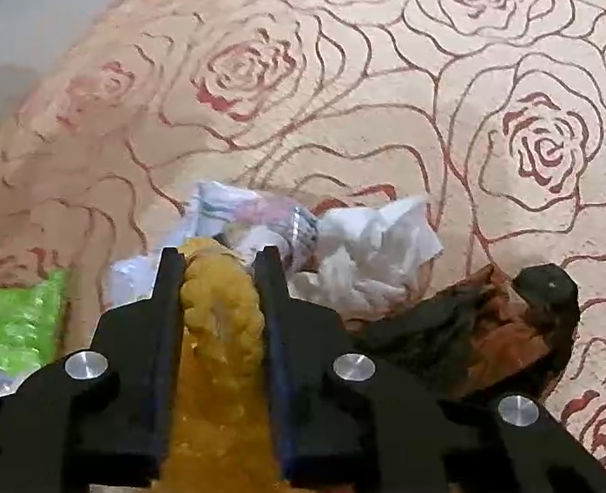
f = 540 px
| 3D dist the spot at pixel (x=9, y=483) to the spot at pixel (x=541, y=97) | 27.2 cm |
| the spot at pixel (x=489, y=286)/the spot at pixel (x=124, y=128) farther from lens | The spot at pixel (x=124, y=128) |
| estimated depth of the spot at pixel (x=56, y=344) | 19.8 cm |
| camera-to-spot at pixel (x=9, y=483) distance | 5.4 cm |
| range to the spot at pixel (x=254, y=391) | 10.2 cm |
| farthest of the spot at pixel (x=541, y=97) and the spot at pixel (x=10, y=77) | The spot at pixel (x=10, y=77) |
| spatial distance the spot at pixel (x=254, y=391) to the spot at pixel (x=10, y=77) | 123.5 cm |
